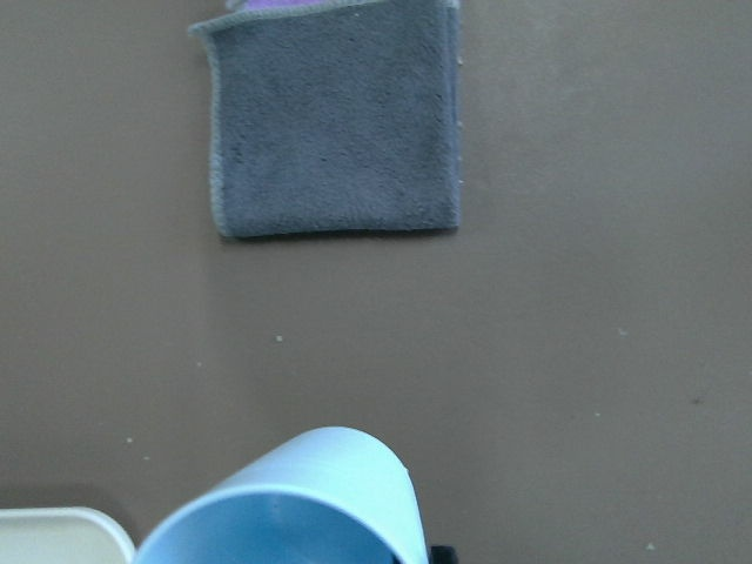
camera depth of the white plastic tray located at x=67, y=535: 28.1 cm.
